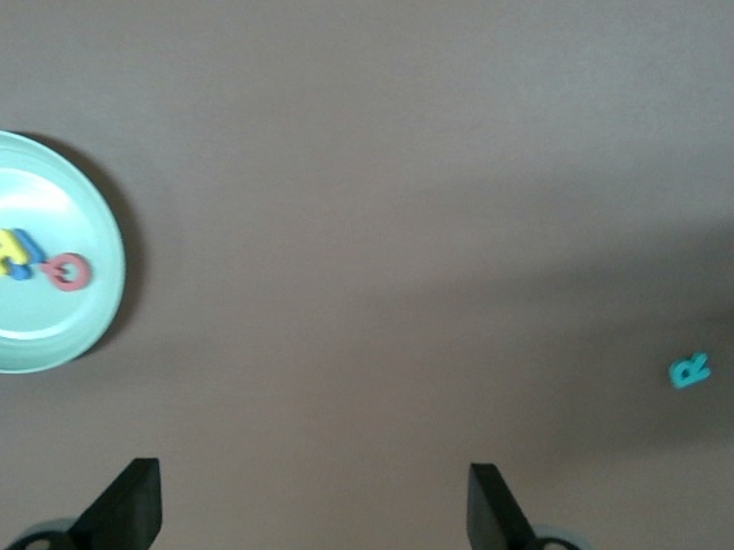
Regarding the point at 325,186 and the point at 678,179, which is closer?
the point at 325,186

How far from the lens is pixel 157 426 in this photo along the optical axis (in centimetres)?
47.5

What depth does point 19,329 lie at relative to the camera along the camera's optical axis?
437mm

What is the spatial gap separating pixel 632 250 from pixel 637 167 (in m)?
0.07

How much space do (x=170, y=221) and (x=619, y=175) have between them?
1.285ft

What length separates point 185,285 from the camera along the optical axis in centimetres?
45.0

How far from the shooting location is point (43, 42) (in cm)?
40.1

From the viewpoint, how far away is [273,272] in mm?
456

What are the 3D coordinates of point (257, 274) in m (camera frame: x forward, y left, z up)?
(0.454, 0.096, 0.000)

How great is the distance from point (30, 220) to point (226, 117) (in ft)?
0.60

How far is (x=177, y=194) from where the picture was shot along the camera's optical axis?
17.08 inches

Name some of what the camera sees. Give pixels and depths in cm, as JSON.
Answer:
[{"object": "mint green plate", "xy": [89, 328], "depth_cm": 43.1}]

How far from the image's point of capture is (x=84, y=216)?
42.3 cm

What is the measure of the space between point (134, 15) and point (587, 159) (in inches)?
15.38

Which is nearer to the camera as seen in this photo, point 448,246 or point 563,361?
point 448,246

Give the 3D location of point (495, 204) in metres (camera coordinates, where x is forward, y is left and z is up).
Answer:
(0.463, -0.112, 0.062)

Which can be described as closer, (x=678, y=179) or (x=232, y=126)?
(x=232, y=126)

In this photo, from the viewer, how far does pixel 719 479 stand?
545 mm
